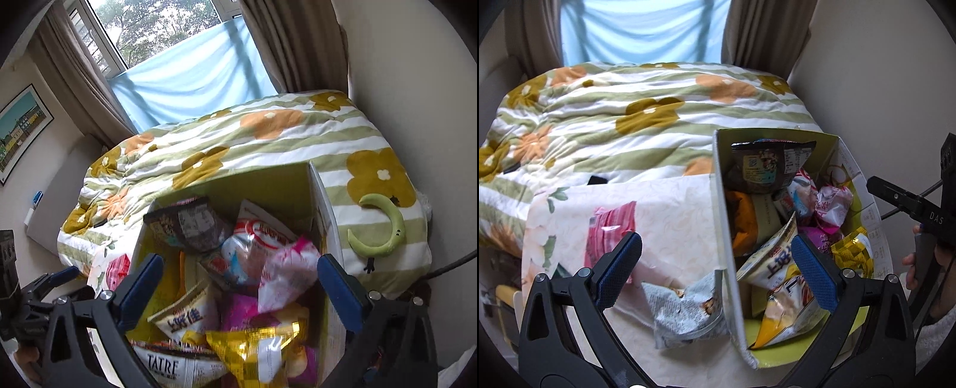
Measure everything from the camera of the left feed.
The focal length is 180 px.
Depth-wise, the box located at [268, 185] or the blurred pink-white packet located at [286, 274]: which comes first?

the blurred pink-white packet

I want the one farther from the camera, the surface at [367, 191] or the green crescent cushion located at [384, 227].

the surface at [367, 191]

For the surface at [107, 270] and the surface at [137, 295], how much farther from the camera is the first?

225 millimetres

